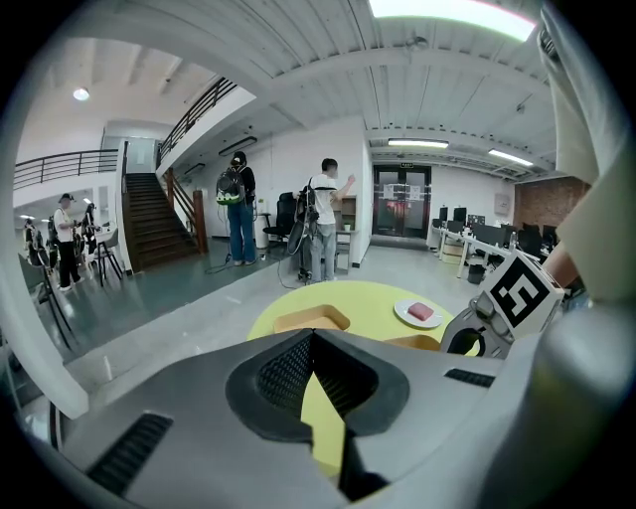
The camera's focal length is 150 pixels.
Is the spot at pixel (x=292, y=119) nearer than 1 meter to the camera or not? Answer: No.
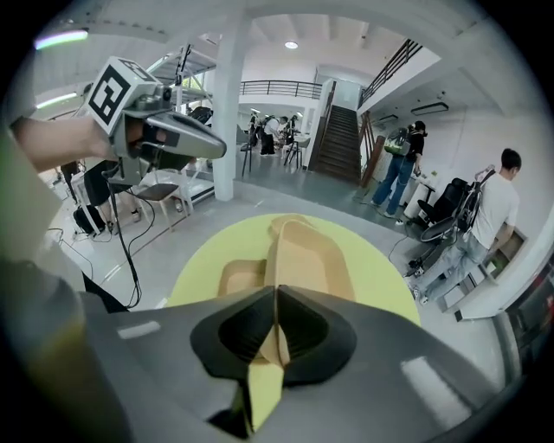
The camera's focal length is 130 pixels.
Is the spot at pixel (x=183, y=182) nearer than 1.9 meters to the camera or not? Answer: Yes.
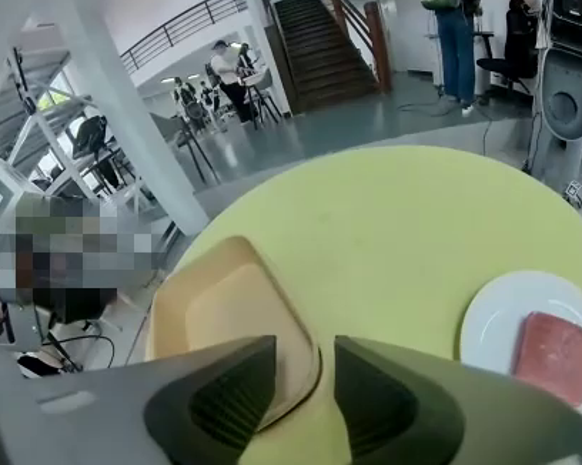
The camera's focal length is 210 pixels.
Is the spot at pixel (x=421, y=277) nearer than 0.08 meters to the camera or not? Answer: No.
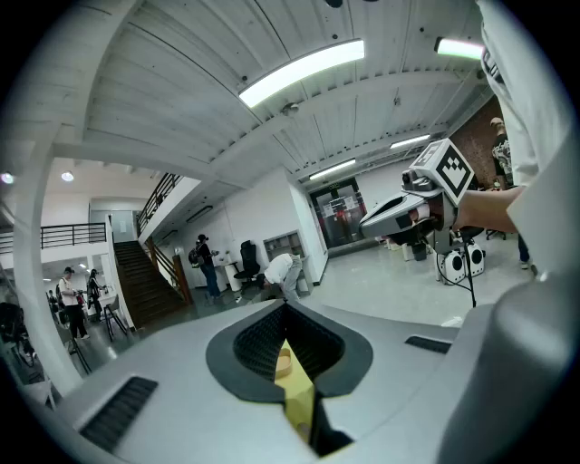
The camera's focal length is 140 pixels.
Is the spot at pixel (x=391, y=259) nearer than 5 meters to the camera or not? Answer: Yes.
